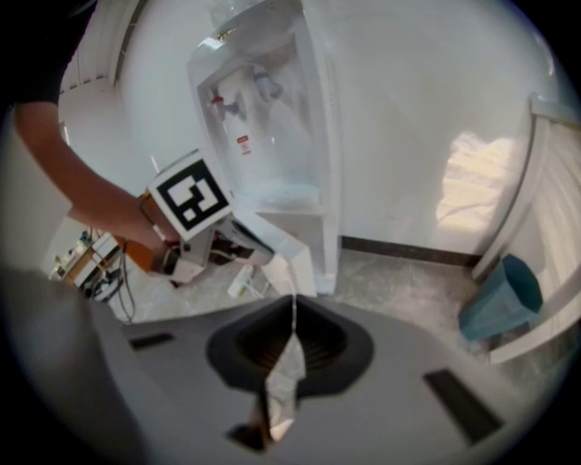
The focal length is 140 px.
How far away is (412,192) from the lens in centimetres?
40.1

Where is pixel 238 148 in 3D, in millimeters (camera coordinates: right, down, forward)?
(-139, -194, 291)

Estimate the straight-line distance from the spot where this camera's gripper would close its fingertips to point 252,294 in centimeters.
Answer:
57.2

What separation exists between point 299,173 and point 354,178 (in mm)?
300

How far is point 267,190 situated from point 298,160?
0.10m

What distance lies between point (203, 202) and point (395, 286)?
2.250ft

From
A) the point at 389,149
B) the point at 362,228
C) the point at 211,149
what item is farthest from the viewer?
the point at 362,228

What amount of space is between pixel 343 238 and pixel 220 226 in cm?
62.4

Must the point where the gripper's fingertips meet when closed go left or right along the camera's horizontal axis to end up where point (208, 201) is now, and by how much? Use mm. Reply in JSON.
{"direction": "left", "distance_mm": 75}

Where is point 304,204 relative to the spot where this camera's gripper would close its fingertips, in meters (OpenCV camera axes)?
(0.026, -0.102, 0.176)

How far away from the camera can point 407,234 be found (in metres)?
0.50

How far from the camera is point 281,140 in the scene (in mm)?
249

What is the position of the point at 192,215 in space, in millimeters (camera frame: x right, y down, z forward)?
(-96, -12, 110)

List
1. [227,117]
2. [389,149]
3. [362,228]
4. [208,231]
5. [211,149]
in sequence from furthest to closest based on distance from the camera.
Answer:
1. [362,228]
2. [389,149]
3. [211,149]
4. [227,117]
5. [208,231]

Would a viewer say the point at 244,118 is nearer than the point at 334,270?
Yes

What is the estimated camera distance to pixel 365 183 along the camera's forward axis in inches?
18.41

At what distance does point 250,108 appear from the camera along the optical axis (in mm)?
224

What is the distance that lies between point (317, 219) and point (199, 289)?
749 millimetres

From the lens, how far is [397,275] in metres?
0.52

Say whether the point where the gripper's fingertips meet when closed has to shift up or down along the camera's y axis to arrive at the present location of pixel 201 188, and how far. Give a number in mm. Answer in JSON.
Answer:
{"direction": "up", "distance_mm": 89}

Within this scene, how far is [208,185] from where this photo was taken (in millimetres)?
111

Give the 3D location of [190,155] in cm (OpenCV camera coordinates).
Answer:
(-9.3, -6.4, 9.5)

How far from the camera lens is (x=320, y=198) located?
26.8 centimetres

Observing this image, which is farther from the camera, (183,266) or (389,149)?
(389,149)

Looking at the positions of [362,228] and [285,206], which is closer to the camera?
[285,206]

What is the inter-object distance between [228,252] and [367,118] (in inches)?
20.61

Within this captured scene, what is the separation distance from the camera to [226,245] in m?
0.15
